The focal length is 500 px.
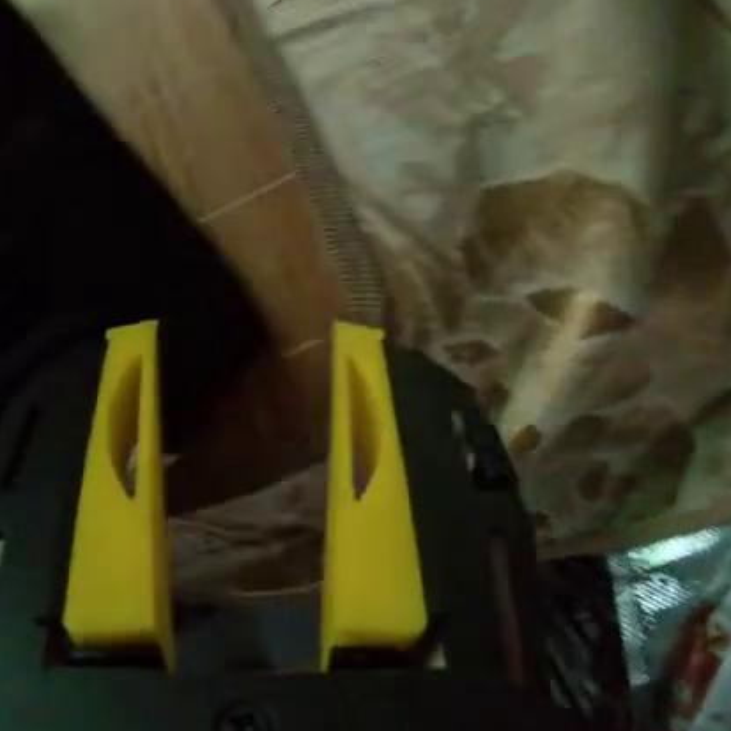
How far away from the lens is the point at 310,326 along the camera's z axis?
0.684ft

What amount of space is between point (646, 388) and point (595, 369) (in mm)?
37

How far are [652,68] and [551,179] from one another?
62 millimetres

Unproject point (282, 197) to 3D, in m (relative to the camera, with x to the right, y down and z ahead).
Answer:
(-0.035, -0.074, 0.209)

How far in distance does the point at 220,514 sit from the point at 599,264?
0.645ft

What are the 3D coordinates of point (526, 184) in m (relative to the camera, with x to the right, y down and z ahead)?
(0.068, -0.073, 0.195)

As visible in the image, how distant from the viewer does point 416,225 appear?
7.98 inches

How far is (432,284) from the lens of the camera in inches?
8.02

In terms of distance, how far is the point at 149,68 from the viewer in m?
0.215

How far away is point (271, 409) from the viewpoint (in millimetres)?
211

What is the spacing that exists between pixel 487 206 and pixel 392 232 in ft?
0.137

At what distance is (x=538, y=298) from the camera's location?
205 mm

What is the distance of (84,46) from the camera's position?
218mm

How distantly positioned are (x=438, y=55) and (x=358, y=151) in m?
0.057

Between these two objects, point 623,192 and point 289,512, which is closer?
point 623,192

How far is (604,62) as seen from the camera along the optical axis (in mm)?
163

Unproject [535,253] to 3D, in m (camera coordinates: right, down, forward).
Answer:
(0.072, -0.045, 0.202)

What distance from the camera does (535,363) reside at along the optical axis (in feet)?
0.678

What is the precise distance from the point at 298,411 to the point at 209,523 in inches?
2.97
